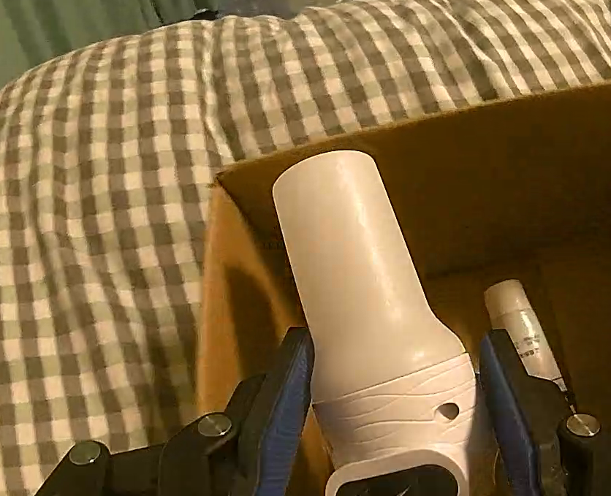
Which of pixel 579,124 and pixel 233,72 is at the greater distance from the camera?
Pixel 233,72
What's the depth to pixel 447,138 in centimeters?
~14.5cm
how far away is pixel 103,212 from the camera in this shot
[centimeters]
~22.0cm
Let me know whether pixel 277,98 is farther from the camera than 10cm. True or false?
True
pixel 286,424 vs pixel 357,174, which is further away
Pixel 357,174
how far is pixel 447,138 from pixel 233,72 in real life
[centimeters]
~16.7cm
